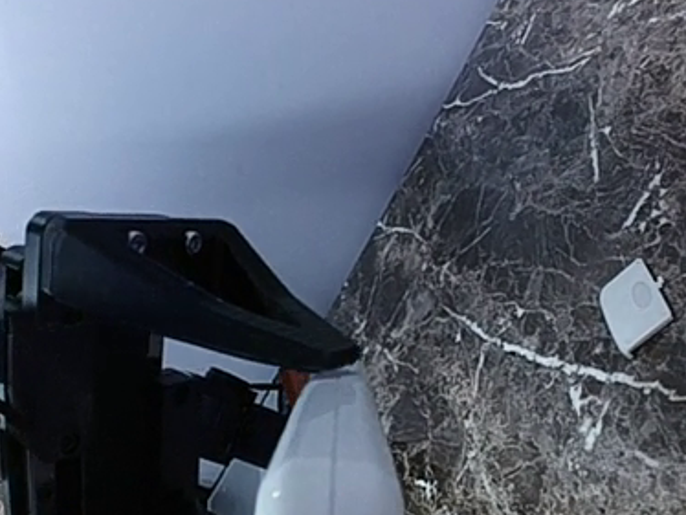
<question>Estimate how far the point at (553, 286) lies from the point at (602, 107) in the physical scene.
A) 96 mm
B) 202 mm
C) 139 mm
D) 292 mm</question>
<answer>C</answer>
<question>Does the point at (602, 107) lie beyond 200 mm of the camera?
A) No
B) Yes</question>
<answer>B</answer>
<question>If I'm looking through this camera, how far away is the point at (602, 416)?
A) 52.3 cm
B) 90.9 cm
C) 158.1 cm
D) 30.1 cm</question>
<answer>D</answer>
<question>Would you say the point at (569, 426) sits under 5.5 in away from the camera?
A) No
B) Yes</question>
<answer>A</answer>
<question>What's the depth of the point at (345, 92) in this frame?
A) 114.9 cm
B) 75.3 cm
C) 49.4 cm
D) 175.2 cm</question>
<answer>B</answer>
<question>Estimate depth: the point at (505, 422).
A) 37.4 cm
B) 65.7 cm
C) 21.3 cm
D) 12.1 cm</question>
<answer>A</answer>
